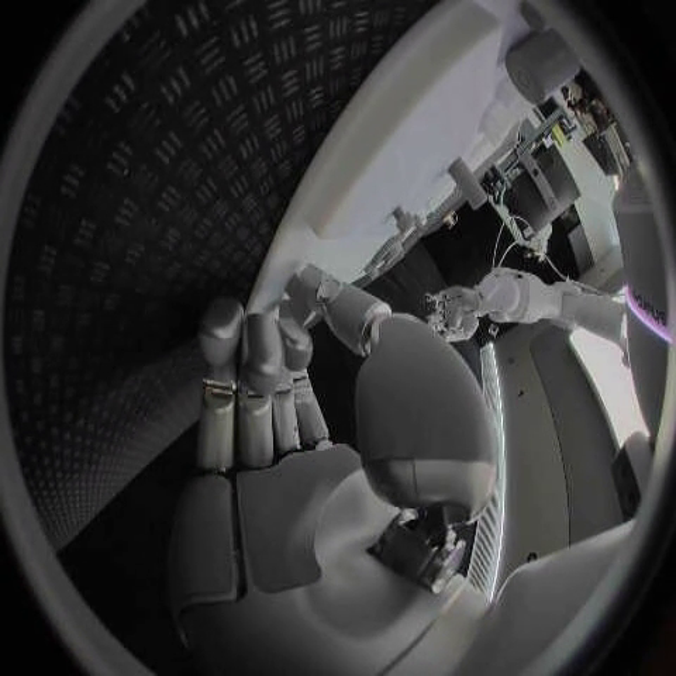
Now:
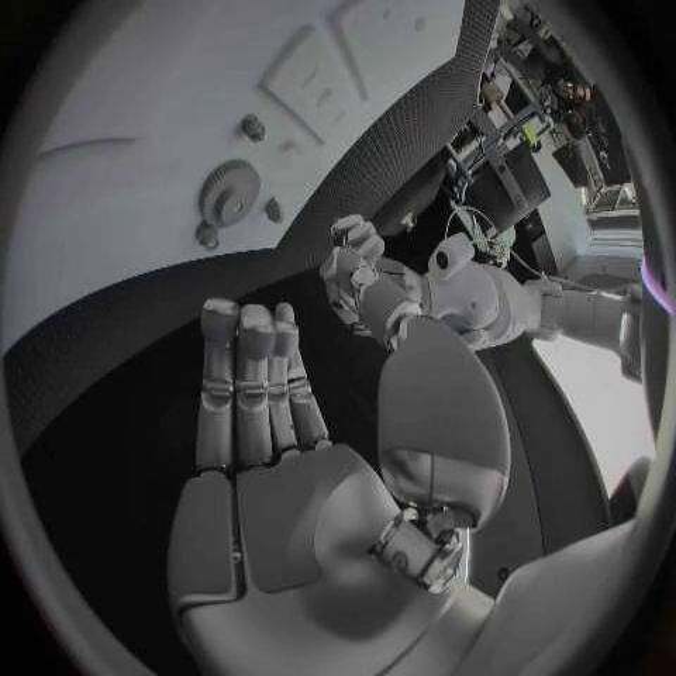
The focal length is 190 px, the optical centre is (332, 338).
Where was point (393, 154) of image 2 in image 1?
[455, 194]
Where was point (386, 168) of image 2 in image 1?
[449, 203]
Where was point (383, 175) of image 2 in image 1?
[445, 207]
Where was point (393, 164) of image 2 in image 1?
[453, 198]
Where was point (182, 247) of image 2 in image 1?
[353, 278]
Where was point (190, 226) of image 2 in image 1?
[363, 266]
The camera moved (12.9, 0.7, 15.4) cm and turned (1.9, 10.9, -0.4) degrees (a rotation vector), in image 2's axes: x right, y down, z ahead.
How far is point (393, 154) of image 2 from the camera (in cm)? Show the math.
In image 1: (455, 194)
Lens distortion: too large to triangulate
Depth by eye ~ 30.6 cm
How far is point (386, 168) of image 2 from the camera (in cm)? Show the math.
In image 1: (449, 203)
Lens distortion: too large to triangulate
Depth by eye ~ 34.4 cm
